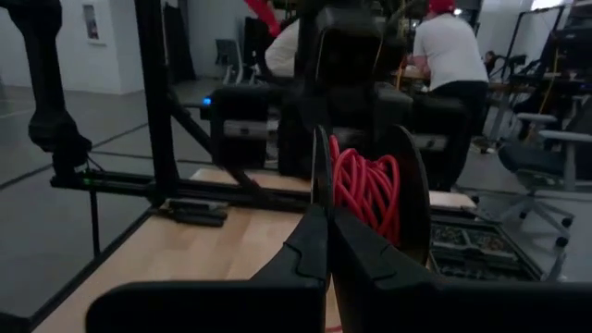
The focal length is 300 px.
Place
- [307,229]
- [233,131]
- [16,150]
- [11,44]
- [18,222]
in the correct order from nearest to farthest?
1. [307,229]
2. [233,131]
3. [18,222]
4. [16,150]
5. [11,44]

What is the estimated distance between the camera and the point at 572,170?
6.199ft

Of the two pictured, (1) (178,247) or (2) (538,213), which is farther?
(2) (538,213)

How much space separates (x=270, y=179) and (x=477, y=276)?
0.502m

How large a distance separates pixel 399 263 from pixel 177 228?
58.8 cm

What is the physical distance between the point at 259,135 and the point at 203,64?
5.811m

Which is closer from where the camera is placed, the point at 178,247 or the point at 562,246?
the point at 178,247

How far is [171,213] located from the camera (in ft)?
2.019

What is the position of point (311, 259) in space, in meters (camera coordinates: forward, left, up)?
(0.066, -0.003, -0.020)

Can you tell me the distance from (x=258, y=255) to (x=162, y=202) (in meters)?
0.279

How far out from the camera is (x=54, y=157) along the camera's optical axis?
2.184 ft

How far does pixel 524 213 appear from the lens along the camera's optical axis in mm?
2362

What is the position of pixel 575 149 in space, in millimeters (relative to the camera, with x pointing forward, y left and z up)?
(1840, -1718, 117)

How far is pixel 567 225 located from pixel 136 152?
3.818 meters

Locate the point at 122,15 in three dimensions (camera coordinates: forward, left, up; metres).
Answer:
(4.740, 2.813, 2.443)

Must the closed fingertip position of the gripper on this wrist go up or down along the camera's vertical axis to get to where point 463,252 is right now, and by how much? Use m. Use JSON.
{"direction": "down", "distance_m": 0.134}

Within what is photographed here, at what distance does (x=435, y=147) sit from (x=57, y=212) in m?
2.432

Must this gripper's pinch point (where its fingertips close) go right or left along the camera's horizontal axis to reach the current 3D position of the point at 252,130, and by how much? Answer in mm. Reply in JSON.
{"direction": "left", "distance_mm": 44}

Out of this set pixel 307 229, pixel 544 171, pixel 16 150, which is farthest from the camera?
pixel 16 150

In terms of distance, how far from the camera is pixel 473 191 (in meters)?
2.658

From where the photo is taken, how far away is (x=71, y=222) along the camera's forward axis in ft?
6.120

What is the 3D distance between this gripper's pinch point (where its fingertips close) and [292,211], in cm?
56.5

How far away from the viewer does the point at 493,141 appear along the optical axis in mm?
3798

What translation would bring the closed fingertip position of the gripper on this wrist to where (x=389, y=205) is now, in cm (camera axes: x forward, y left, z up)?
(1.5, -2.7, 0.3)

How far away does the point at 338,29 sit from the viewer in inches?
8.41

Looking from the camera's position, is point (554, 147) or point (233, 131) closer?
point (233, 131)

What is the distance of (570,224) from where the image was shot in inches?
90.11
